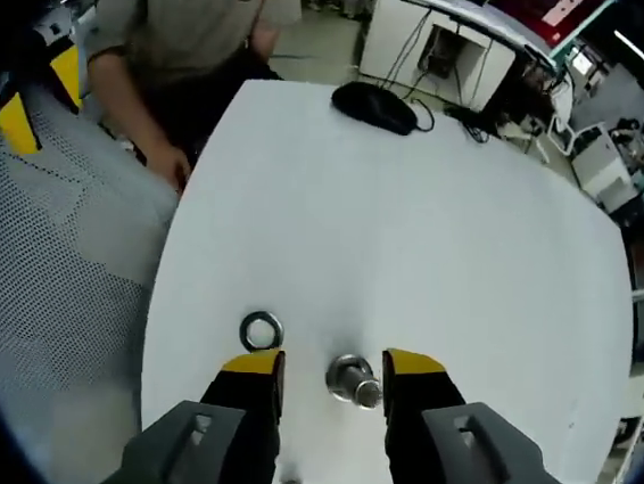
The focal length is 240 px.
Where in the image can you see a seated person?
(192, 17)

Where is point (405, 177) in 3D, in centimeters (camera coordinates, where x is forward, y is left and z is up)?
(25.1, -9.3, 7.3)

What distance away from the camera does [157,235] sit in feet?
0.67

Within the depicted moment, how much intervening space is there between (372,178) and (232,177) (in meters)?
0.15

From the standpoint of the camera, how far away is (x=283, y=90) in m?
0.29

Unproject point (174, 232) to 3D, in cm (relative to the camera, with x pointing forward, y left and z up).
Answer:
(20.5, 14.5, 0.9)

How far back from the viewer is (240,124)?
0.26 meters

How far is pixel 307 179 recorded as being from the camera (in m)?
0.24

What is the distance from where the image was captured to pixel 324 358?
0.589 ft

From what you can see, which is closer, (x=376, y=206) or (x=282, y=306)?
(x=282, y=306)

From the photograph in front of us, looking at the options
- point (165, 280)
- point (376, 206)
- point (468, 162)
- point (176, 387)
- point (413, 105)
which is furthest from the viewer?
point (413, 105)

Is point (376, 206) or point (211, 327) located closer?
point (211, 327)

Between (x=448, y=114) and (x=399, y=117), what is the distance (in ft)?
0.57

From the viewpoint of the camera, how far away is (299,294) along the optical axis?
0.20 meters

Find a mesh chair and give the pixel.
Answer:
[44, 257]

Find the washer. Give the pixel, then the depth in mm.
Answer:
(261, 330), 182 mm

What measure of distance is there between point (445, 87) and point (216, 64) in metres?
2.01

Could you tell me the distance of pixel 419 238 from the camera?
0.739 ft

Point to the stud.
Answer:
[355,379]

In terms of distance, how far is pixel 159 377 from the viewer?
155 mm

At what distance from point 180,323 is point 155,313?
0.098 feet
